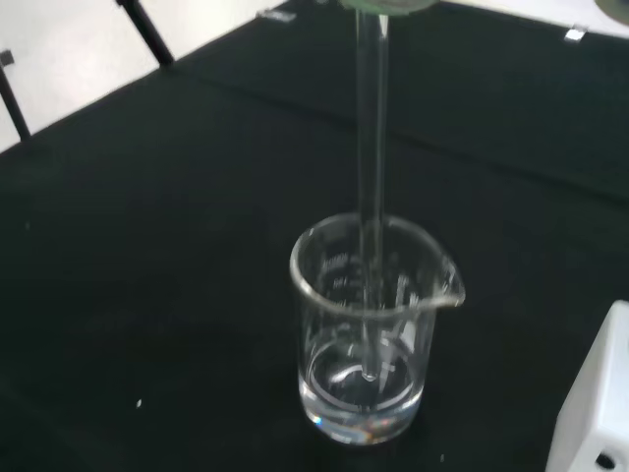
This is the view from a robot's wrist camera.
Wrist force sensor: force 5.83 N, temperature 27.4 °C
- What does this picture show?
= It shows a glass beaker holding a little clear liquid with a transparent rod or tube dipping into it, on a dark cloth-like surface with part of a white object at the right edge.
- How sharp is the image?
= Slightly blurry and soft
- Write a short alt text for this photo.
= A clear glass rod stands in a beaker of clear liquid on a black surface.
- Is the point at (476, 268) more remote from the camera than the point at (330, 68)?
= No
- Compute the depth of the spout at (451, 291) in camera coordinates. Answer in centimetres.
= 25.7
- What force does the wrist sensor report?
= 5.83 N
